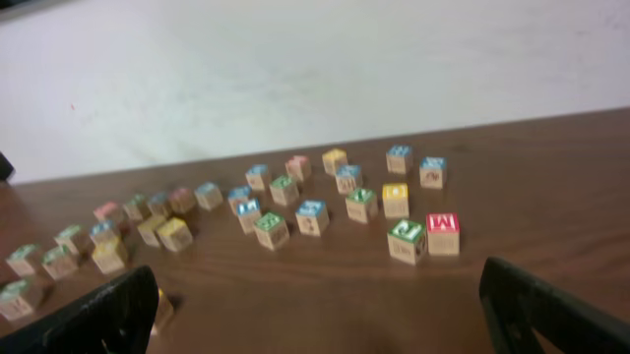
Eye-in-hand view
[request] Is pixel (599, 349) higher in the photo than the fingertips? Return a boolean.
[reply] false
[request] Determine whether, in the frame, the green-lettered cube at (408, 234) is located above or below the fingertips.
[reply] above
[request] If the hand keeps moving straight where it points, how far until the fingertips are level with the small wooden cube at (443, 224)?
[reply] 20 centimetres
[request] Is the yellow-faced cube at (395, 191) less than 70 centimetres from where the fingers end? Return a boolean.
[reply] true
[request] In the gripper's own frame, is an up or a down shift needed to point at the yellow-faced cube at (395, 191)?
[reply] down
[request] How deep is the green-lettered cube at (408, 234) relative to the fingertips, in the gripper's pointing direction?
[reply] 20 centimetres
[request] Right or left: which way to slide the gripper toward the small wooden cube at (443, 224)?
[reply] right
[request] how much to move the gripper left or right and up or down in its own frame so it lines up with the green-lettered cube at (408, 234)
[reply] right 10 centimetres / down 12 centimetres
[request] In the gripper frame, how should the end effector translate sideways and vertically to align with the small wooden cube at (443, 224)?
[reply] right 13 centimetres / down 11 centimetres
